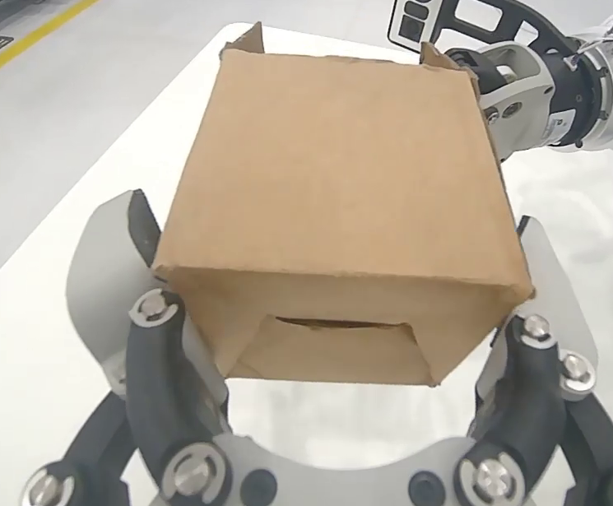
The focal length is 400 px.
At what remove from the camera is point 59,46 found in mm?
1784

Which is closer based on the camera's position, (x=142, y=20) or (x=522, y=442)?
(x=522, y=442)

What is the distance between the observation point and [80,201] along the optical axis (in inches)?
16.60

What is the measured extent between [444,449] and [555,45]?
246 millimetres

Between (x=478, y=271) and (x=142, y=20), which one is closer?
(x=478, y=271)

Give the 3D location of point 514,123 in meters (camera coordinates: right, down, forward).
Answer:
(0.114, -0.071, 0.200)

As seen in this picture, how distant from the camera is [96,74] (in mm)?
1641

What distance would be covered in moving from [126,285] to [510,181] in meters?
0.448

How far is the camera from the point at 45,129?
1445 mm

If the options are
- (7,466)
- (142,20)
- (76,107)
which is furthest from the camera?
(142,20)

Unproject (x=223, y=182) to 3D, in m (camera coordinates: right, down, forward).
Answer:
(-0.020, -0.017, 0.094)

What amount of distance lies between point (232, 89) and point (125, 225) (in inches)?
1.87

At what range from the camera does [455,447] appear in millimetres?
65

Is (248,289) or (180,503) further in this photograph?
(248,289)

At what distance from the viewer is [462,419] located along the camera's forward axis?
293 millimetres

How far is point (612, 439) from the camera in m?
0.073

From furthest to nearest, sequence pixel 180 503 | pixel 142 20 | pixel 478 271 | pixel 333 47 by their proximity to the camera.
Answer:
pixel 142 20, pixel 333 47, pixel 478 271, pixel 180 503

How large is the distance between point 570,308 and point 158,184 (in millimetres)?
417

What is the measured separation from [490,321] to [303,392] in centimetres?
23.5

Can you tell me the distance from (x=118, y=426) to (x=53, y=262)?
13.83 inches

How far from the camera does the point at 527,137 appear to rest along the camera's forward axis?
21.1 cm

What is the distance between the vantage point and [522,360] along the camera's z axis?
0.263 feet

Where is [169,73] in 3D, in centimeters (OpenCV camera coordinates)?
(-57.6, -75.2, 163.3)
